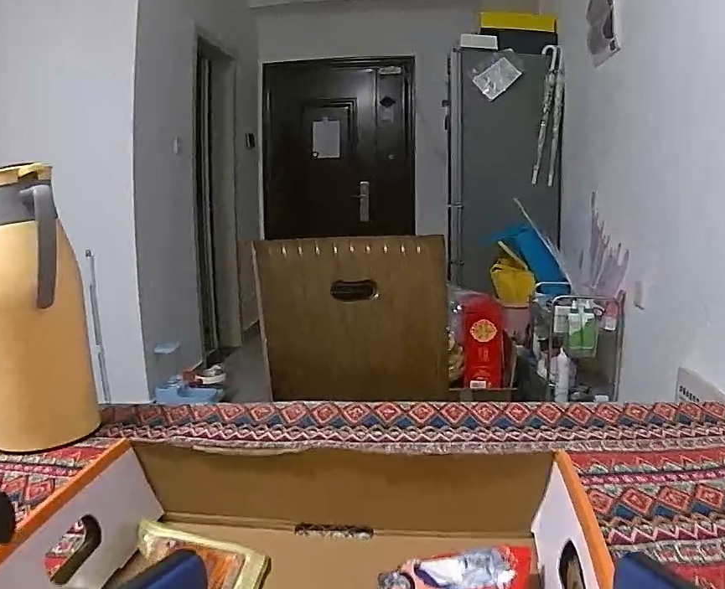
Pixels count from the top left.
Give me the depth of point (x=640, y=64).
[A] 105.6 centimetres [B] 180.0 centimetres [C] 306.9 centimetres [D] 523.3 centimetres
B

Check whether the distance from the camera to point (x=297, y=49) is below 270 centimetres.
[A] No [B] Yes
A

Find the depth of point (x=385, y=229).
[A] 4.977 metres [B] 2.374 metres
A

